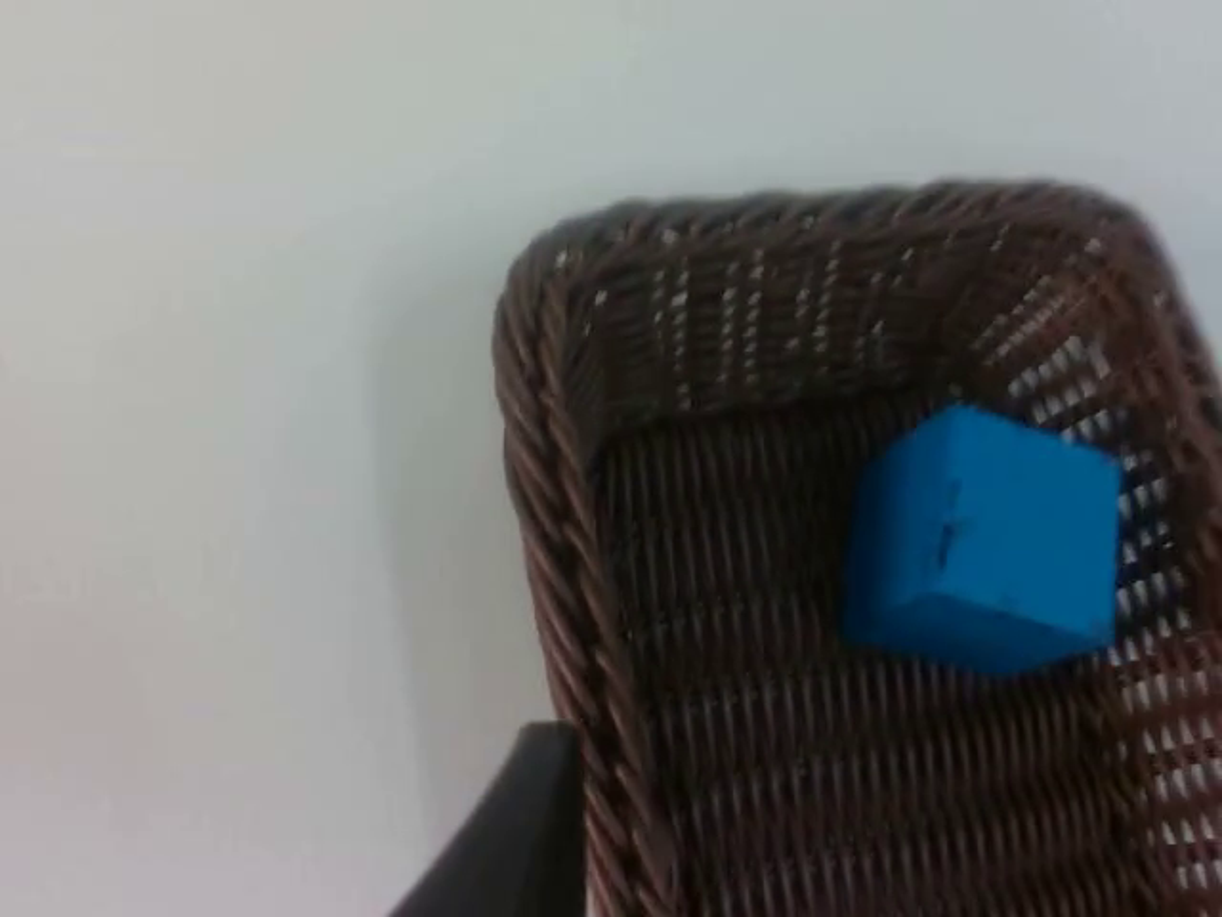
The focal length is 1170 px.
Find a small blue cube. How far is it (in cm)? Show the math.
Pixel: (986, 520)
Endpoints: (854, 524), (1115, 557)
Size in pixels = sqrt((1115 - 854)^2 + (557 - 524)^2) = 263 px
Real size ≈ 6.7 cm
Distance from the camera = focal length * real size / size in pixels = 1170 * 6.7 / 263 = 29.8 cm
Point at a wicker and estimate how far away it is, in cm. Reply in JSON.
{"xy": [707, 358], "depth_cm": 32.3}
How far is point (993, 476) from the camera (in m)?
0.289
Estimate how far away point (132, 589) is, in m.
0.297
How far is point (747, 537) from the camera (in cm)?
33.1
